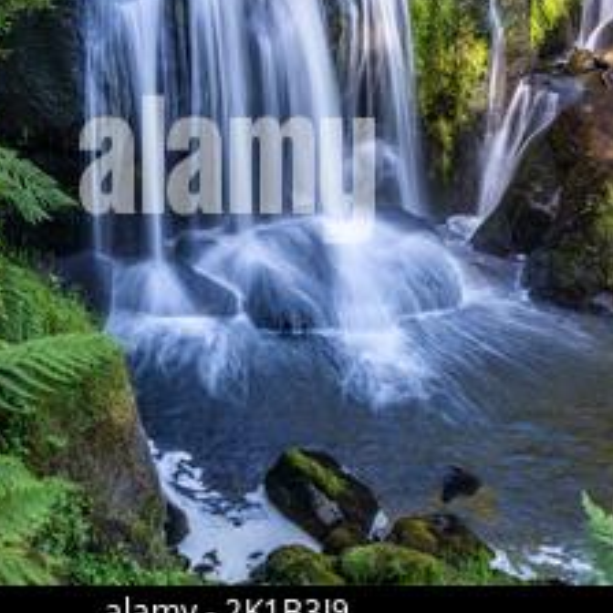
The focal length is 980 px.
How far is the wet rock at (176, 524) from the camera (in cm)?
634.2
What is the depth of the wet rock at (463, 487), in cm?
706.6
